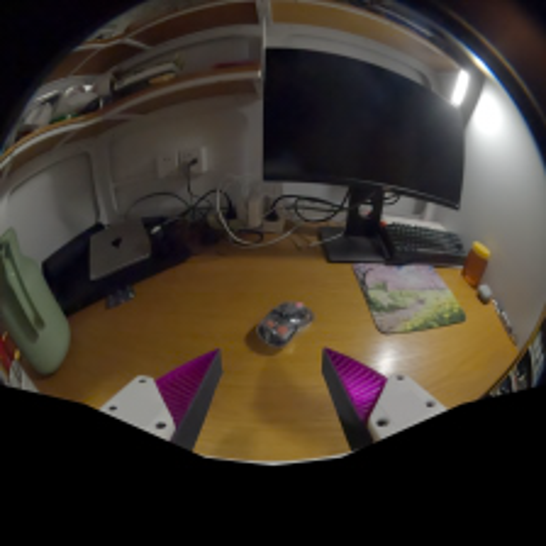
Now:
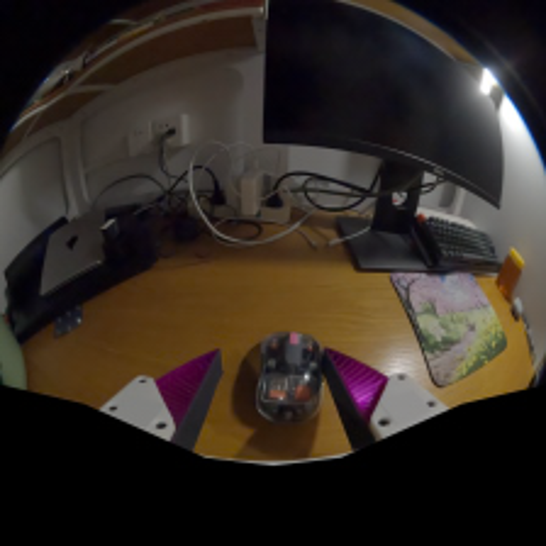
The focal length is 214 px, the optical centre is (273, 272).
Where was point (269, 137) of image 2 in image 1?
[267, 175]
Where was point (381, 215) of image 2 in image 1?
[351, 223]
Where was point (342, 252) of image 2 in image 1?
[319, 250]
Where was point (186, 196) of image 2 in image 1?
[207, 211]
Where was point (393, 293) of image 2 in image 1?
[352, 276]
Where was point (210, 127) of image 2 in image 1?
[224, 159]
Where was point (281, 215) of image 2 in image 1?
[278, 226]
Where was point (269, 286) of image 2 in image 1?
[267, 271]
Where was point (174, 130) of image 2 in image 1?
[196, 160]
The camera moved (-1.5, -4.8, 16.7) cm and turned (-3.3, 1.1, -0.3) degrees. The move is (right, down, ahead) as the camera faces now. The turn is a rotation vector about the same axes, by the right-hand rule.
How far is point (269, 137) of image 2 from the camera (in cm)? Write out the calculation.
Same point in image 1: (267, 175)
Lens distortion: too large to triangulate
Estimated depth ≈ 23.0 cm
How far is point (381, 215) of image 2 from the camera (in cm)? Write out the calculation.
Same point in image 1: (351, 223)
Lens distortion: too large to triangulate
Estimated depth ≈ 39.4 cm
